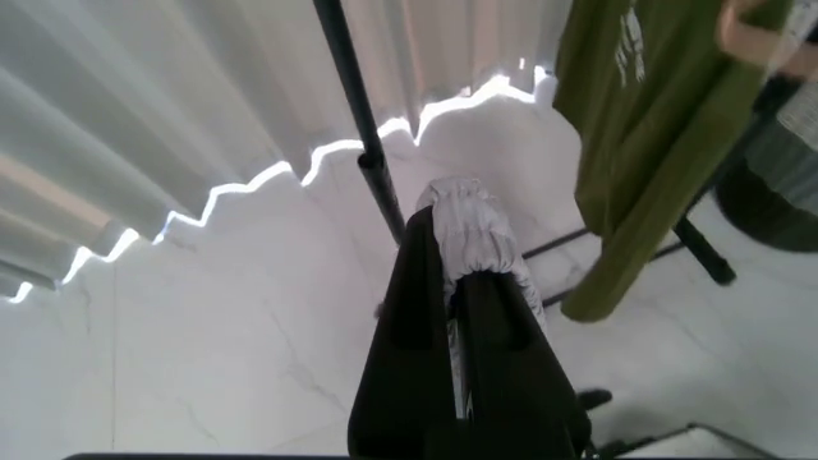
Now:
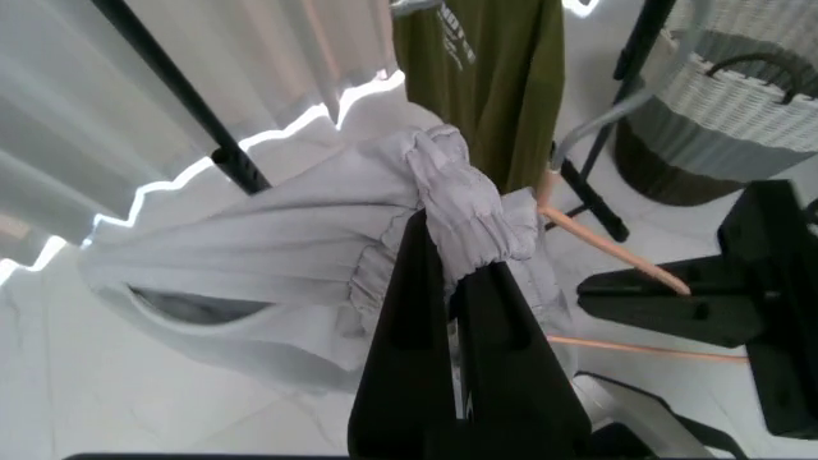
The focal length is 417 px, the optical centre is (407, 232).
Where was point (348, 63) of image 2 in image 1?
[434, 77]
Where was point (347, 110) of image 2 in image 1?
[426, 125]
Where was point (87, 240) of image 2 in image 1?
[160, 236]
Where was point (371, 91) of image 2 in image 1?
[452, 107]
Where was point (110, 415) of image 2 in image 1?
[169, 416]
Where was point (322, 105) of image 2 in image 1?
[402, 118]
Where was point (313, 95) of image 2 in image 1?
[396, 107]
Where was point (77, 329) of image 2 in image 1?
[143, 323]
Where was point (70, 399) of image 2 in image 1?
[132, 394]
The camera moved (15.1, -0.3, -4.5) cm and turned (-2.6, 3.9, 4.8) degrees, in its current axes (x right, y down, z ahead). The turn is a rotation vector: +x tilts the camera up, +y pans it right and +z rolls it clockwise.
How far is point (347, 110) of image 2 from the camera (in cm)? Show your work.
Match in image 1: (426, 125)
Lens distortion: small
Without the rotation = (426, 125) rotated by (2.6, -3.9, -4.8) degrees = (388, 105)
Parallax in x = 388 - 347 = 41 px
Pixels from centre = 388 - 407 = -19 px
Depth = (focal length · move right - pixels from centre · move ahead) / parallax = (417 · 15.1 - (-19) · (-4.5)) / 41 = (6296.7 - 85.5) / 41 = 6211.2 / 41 = 151.5 cm
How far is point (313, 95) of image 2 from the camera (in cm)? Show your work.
Match in image 1: (396, 107)
Lens distortion: small
Without the rotation = (396, 107) rotated by (2.6, -3.9, -4.8) degrees = (356, 88)
Parallax in x = 356 - 313 = 43 px
Pixels from centre = 356 - 407 = -51 px
Depth = (focal length · move right - pixels from centre · move ahead) / parallax = (417 · 15.1 - (-51) · (-4.5)) / 43 = (6296.7 - 229.5) / 43 = 6067.2 / 43 = 141.1 cm
